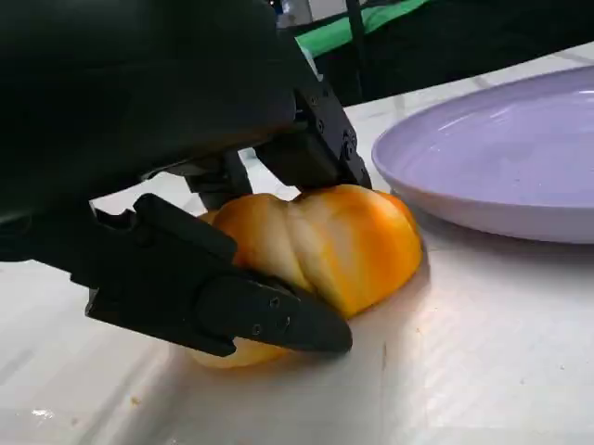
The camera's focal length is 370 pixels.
Operator: what is distance between the spot at (249, 320) and the spot at (30, 395)
Measure in millimetres.
Robot: 130 mm
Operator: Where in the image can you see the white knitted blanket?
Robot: The camera can't see the white knitted blanket from here.
Operator: What's the camera depth reading for the spot at (368, 349), in millimetres?
Robot: 134 mm
Operator: Locate the bread and estimate the distance from the camera (millimetres).
Robot: (326, 246), 128 mm
